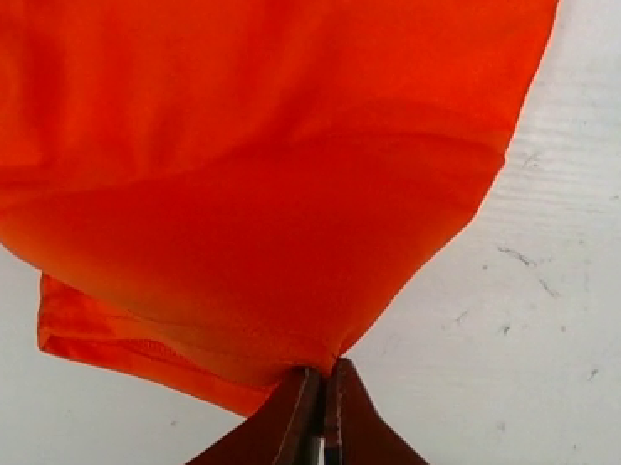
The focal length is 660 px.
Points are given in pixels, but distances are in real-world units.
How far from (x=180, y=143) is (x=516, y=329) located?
164 millimetres

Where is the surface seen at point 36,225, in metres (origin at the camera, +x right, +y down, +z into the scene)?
(-0.097, -0.002, 0.241)

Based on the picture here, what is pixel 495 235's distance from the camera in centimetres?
26.9

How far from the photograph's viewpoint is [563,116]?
24.8 centimetres

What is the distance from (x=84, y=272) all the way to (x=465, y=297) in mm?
154

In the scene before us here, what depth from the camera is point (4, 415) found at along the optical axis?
0.31 metres

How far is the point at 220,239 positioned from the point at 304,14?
0.253 ft

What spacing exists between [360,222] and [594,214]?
0.11 metres

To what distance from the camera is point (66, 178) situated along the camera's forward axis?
0.24 metres

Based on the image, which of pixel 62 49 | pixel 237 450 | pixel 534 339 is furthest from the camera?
pixel 534 339

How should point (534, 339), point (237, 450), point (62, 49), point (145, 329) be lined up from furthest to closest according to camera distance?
point (534, 339), point (145, 329), point (62, 49), point (237, 450)

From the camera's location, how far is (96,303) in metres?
0.26

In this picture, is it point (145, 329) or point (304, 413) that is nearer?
point (304, 413)

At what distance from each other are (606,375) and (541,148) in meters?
0.12

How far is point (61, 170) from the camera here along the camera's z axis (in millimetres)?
236

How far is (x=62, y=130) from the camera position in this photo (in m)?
0.23

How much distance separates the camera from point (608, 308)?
281mm

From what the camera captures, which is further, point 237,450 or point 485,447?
point 485,447

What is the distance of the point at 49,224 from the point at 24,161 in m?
0.02

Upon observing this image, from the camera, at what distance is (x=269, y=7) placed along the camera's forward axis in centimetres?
21.5

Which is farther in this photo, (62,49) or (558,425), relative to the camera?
(558,425)

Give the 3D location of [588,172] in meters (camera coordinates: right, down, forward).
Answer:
(0.110, -0.024, 0.256)

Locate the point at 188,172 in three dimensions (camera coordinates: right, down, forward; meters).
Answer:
(-0.042, -0.021, 0.237)
